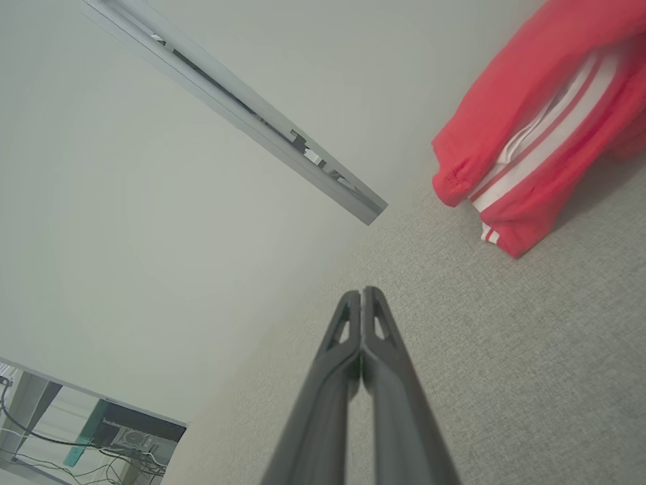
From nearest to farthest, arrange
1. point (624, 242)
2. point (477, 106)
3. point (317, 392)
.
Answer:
point (317, 392)
point (624, 242)
point (477, 106)

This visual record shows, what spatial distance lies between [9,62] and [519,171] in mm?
859

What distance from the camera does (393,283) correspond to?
0.300m

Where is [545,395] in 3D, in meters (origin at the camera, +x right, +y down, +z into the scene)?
(0.107, 0.074, 0.144)

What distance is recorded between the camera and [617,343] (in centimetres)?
13.3

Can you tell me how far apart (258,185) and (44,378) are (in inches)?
36.78

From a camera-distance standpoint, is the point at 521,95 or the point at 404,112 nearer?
the point at 521,95

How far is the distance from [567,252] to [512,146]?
0.228ft

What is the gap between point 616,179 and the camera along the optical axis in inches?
6.95

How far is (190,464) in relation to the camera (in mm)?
514

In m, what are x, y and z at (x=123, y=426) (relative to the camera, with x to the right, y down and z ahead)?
(-0.860, 0.792, 1.453)

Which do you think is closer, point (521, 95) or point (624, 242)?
point (624, 242)

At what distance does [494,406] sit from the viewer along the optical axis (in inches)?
6.34

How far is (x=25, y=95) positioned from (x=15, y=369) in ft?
2.718

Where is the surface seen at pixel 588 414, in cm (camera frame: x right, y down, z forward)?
(11.6, 7.5, 12.6)

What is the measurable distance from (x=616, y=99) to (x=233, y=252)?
2.457ft

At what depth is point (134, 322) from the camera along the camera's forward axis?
925 mm

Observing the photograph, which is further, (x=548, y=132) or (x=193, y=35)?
(x=193, y=35)

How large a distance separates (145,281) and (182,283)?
0.286 feet

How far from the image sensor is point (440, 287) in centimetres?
24.5

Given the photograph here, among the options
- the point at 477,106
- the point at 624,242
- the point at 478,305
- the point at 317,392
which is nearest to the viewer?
the point at 317,392

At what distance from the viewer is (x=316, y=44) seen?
605 millimetres

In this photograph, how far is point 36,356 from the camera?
0.996m
